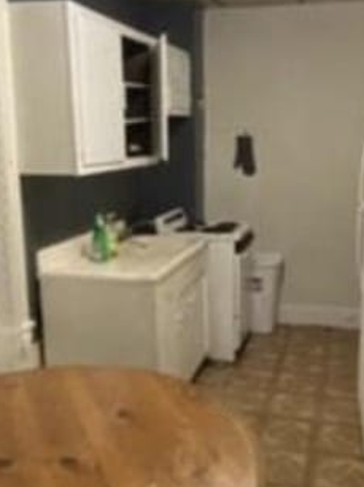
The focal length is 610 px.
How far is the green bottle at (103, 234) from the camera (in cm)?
316.6
